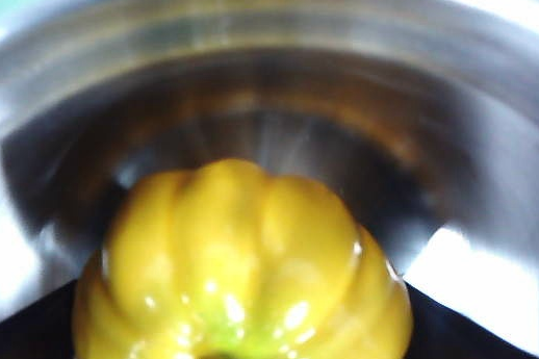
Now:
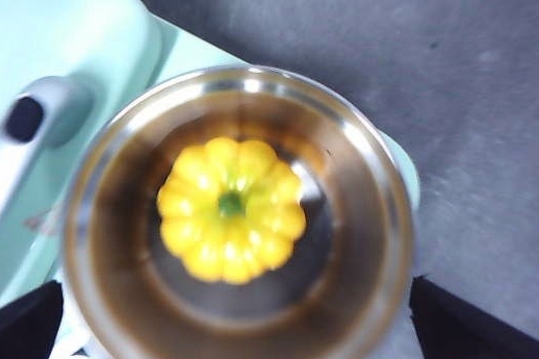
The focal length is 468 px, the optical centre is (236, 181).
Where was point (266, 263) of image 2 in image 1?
out of view
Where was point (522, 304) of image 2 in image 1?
out of view
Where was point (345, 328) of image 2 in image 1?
out of view
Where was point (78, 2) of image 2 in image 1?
out of view
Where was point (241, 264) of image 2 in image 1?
out of view
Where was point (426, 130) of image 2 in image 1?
out of view
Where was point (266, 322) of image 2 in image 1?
out of view
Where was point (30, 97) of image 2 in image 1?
out of view
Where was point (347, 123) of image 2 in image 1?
out of view
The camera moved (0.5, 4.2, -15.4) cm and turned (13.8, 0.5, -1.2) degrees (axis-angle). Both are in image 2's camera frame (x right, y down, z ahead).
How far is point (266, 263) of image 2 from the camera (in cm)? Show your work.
Same point in image 1: out of view, so can't triangulate
Depth by eye ≈ 23.7 cm
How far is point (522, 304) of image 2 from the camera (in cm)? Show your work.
Same point in image 1: out of view, so can't triangulate
Depth by eye ≈ 34.0 cm
